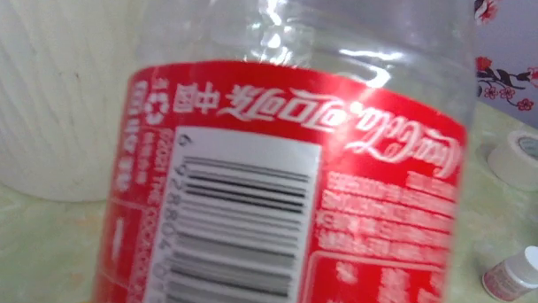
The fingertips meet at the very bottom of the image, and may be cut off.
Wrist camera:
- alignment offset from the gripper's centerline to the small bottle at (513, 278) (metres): 0.205 to the right / 0.131 down
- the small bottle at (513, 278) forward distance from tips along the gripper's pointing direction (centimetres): 13.9
